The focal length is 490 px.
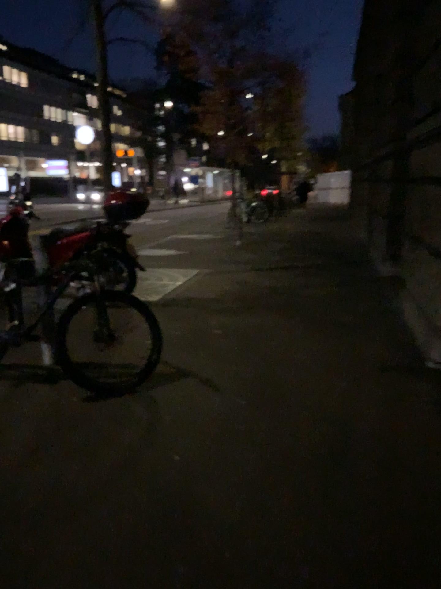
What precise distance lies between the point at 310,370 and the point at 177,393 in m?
0.96

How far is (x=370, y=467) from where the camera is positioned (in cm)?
228

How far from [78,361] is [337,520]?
224 centimetres

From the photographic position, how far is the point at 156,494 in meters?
2.08

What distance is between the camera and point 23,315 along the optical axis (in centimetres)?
339

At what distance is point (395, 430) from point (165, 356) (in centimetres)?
175

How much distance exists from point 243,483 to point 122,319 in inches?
90.4

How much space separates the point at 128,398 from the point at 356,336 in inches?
81.1

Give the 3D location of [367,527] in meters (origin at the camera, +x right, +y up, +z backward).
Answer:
(0.57, -0.92, -1.89)

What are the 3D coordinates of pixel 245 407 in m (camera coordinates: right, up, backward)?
(0.15, -0.70, -2.88)

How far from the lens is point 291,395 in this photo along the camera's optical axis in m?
3.03

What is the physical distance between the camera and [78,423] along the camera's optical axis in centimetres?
268

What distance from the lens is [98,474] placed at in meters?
2.22

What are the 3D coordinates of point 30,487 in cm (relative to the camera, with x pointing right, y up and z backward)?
(-82, -86, -213)

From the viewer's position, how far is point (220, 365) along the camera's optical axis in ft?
11.5

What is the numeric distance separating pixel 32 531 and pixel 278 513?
0.95 m

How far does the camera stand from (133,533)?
1.86 m

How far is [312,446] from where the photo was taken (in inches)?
96.7
